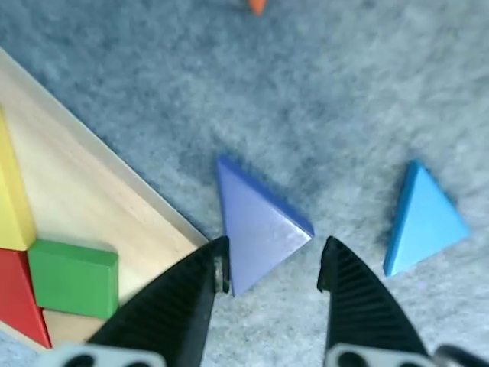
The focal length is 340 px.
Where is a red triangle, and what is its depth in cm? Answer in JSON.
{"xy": [21, 313], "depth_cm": 16.3}
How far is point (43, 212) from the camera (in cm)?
14.1
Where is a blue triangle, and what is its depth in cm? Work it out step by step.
Position in the image: (265, 229)
Edges: (225, 226), (299, 216)
Size in the image = √((299 - 225)² + (226 - 216)²) = 75 px
Actual size ≈ 2.9 cm
Depth = focal length · actual size / size in the image = 340 · 2.9 / 75 = 13.1 cm
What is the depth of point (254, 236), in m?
0.133
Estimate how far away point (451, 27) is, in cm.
10.0
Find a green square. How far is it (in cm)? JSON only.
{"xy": [73, 277], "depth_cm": 14.8}
